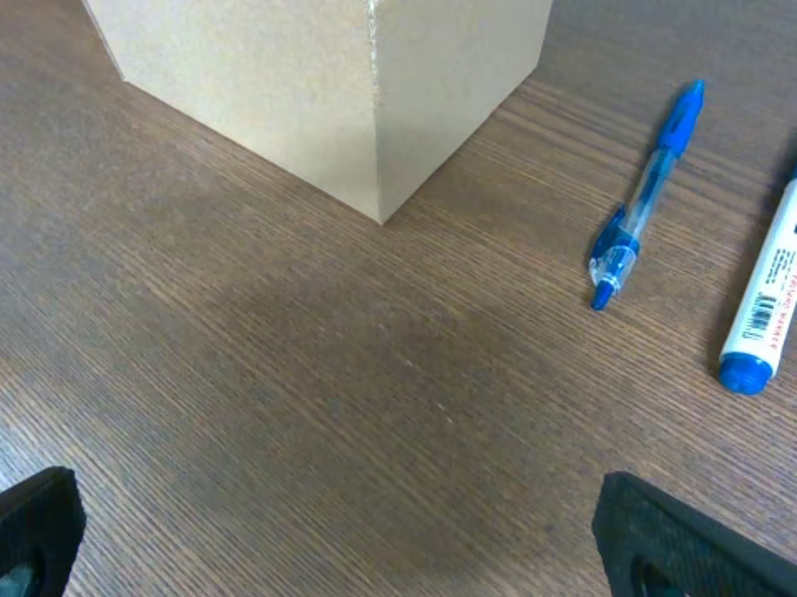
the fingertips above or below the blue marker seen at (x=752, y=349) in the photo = below
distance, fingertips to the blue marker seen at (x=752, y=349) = 162 mm
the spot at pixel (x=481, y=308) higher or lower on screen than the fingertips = higher
